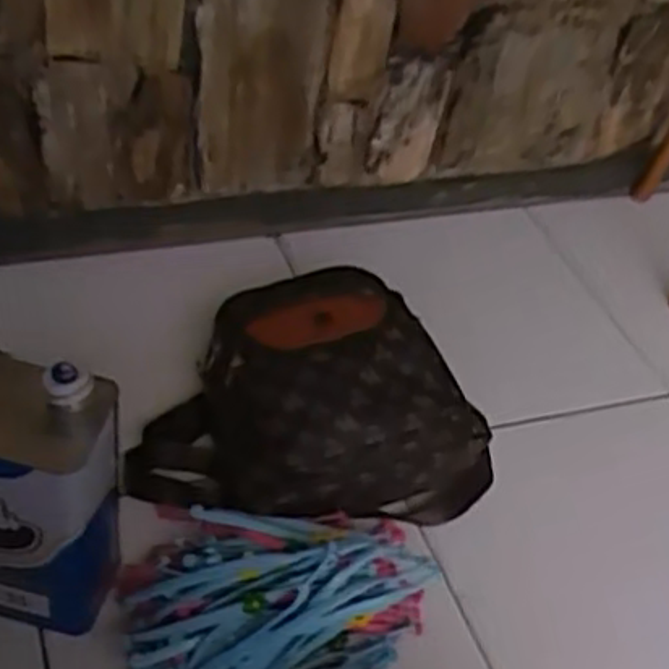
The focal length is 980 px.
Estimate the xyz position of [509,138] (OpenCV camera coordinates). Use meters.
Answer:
(0.238, -0.267, 1.360)

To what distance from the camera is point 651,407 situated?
3.812 feet

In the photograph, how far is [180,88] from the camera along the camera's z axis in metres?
1.135

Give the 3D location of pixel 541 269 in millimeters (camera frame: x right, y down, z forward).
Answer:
(284, -88, 1361)

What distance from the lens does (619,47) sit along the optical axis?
1.347 meters

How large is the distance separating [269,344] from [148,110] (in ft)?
1.148

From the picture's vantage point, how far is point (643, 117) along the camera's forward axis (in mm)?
1419

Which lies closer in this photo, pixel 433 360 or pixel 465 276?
pixel 433 360

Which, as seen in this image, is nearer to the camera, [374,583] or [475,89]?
[374,583]

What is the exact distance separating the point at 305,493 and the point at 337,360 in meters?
0.134

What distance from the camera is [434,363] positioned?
971 millimetres

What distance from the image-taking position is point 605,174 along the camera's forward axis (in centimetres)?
144.5

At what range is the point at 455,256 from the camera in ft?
4.422

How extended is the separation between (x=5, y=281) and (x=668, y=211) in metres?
0.954

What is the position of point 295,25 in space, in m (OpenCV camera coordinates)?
(-0.045, -0.353, 1.128)

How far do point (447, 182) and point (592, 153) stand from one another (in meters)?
0.219

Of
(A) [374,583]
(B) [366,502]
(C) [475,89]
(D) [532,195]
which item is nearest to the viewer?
(A) [374,583]

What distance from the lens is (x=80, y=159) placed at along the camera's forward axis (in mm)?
1142

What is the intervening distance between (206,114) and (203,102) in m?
0.019

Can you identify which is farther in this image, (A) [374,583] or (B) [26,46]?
(B) [26,46]

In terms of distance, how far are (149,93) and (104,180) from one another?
0.122m

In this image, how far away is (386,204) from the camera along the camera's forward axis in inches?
52.90

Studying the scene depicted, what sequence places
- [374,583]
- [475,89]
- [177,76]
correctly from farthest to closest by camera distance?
[475,89]
[177,76]
[374,583]
